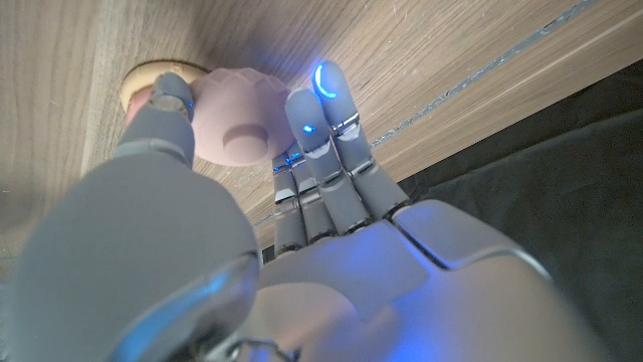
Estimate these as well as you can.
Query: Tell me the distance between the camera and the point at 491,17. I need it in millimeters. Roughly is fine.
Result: 223
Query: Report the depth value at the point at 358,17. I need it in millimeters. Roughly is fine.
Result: 190
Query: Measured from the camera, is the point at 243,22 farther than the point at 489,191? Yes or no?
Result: no
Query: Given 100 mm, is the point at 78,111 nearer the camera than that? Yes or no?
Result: no
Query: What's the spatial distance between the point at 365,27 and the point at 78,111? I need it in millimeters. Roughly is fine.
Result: 267
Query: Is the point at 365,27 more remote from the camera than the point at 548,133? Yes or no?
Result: no
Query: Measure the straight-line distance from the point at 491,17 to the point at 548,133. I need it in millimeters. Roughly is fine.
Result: 344
